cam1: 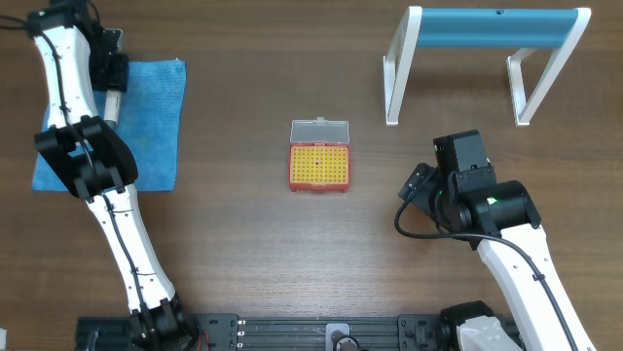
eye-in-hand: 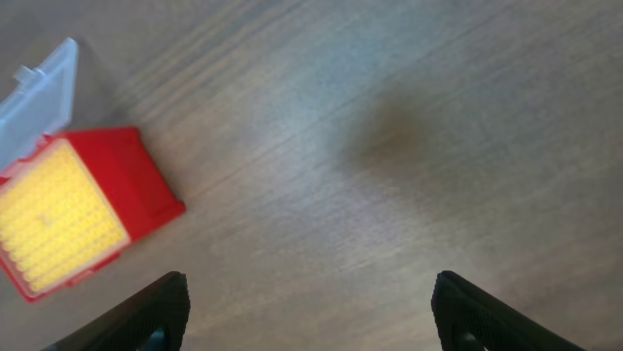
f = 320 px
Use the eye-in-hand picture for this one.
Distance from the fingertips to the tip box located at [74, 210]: 20 cm.
